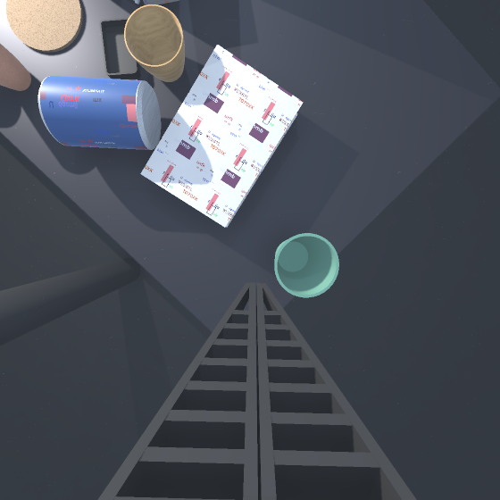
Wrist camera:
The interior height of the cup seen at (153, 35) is 5.3 cm.
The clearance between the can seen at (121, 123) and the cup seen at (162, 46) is 1.3 cm.
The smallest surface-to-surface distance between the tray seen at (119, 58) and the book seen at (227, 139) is 7.8 cm.
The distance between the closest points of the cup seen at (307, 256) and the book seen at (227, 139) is 6.9 cm.
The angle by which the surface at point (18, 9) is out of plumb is 90 deg.
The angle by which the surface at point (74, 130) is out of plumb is 41 deg.
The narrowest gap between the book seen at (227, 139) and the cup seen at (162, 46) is 2.4 cm.
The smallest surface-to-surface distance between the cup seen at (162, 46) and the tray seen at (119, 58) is 1.3 cm.
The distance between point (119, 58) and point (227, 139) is 18.3 cm.
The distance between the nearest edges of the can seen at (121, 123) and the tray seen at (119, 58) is 2.6 cm.
